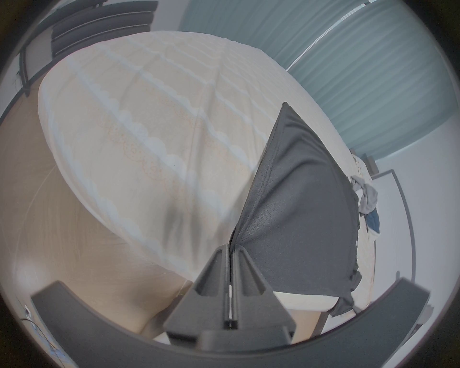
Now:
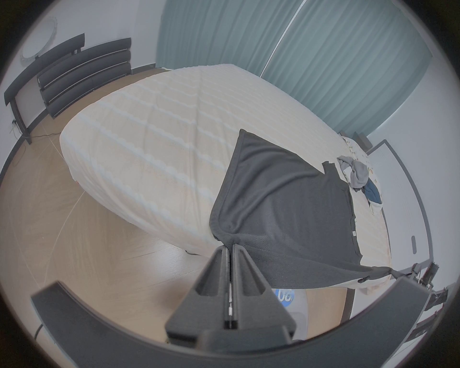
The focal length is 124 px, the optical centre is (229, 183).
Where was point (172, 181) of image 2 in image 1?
[153, 167]
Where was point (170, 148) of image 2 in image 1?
[165, 108]
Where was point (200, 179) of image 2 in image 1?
[206, 173]
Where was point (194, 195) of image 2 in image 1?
[190, 202]
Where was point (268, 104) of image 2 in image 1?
[296, 99]
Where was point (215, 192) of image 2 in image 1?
[229, 202]
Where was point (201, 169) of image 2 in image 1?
[211, 155]
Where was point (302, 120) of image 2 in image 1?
[325, 126]
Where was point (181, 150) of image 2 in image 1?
[183, 116]
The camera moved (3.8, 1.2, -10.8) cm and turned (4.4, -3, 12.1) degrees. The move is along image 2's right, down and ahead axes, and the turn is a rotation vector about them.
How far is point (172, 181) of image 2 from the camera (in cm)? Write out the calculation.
Match in image 1: (153, 167)
Lens distortion: too large to triangulate
Depth ≈ 21.7 cm
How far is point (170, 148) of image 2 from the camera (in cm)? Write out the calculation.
Match in image 1: (165, 108)
Lens distortion: too large to triangulate
Depth ≈ 24.7 cm
